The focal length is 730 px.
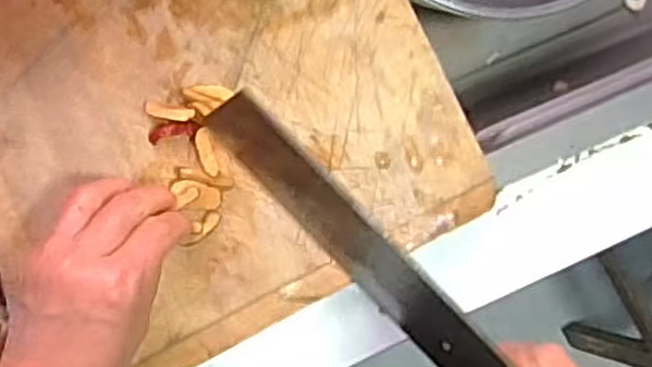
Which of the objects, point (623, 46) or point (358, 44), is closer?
point (358, 44)

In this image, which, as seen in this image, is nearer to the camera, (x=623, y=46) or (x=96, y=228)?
(x=96, y=228)

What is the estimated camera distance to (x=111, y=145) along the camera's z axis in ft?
1.303

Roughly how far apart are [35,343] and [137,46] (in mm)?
174

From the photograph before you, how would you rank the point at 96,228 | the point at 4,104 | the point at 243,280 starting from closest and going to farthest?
1. the point at 96,228
2. the point at 4,104
3. the point at 243,280

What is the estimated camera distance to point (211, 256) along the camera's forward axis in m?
0.413

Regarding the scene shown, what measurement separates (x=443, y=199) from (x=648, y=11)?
432mm

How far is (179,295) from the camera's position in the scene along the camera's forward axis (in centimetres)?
40.8

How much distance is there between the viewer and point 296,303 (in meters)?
0.428

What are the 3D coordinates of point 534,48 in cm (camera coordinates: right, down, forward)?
(19.2, -13.0, 73.8)

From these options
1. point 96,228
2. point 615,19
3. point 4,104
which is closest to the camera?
point 96,228

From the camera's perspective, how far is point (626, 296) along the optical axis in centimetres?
121.8

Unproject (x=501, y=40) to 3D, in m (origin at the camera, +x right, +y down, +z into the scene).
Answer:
(0.159, -0.135, 0.723)

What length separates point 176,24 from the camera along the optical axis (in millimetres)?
407

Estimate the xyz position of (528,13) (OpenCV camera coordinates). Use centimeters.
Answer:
(15.7, -13.8, 62.0)

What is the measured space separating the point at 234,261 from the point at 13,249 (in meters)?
0.125

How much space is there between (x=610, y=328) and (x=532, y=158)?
993 mm

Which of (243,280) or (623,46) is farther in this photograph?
(623,46)

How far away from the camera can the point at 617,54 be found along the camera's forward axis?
775mm

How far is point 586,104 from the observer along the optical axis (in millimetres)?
528

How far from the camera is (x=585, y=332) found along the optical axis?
4.527 ft

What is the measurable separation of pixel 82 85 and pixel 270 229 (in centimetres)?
13.6

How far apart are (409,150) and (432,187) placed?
26 millimetres
